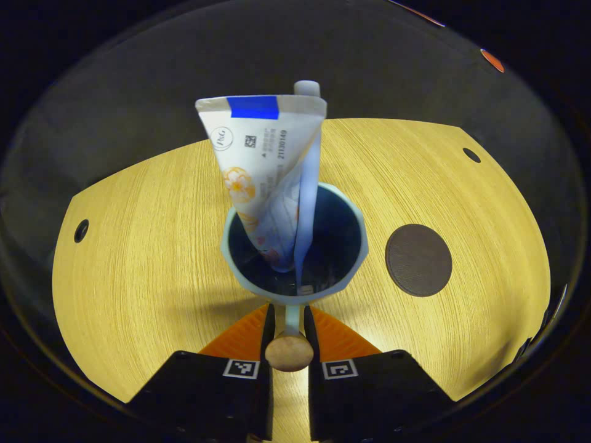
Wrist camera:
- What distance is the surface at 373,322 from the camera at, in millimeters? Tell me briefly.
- 179 mm.
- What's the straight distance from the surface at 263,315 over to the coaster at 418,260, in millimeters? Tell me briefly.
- Roughly 201 mm in a straight line.
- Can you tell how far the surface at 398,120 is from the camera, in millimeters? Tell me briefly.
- Approximately 332 mm.
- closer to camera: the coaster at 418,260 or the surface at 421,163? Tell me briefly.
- The coaster at 418,260 is nearer.
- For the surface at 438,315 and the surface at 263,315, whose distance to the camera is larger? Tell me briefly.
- The surface at 438,315 is the more distant one.
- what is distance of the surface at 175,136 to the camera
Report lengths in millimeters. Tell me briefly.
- It's about 267 mm away.
